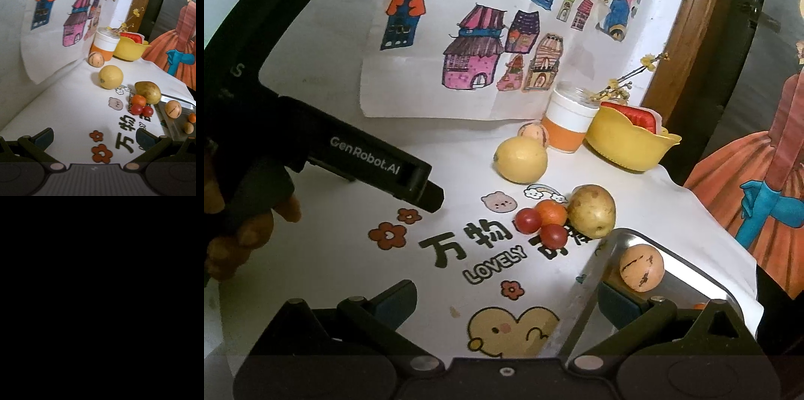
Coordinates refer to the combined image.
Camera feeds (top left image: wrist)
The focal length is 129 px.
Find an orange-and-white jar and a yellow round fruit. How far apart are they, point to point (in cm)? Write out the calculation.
Orange-and-white jar: pixel (105, 45), depth ≈ 38.7 cm
Yellow round fruit: pixel (110, 76), depth ≈ 26.8 cm
Difference across the image ≈ 12.4 cm
Depth difference = 38.7 − 26.8 = 11.9 cm
Straight-line distance = √(difference across the image² + depth difference²) = √(12.4² + 11.9²) = 17.2 cm
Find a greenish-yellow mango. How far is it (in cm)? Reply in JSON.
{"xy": [148, 92], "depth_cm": 27.1}
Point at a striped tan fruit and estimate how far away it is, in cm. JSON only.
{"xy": [96, 59], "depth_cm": 35.6}
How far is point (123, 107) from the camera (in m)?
0.260
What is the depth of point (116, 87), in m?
0.292
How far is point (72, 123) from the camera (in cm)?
19.1
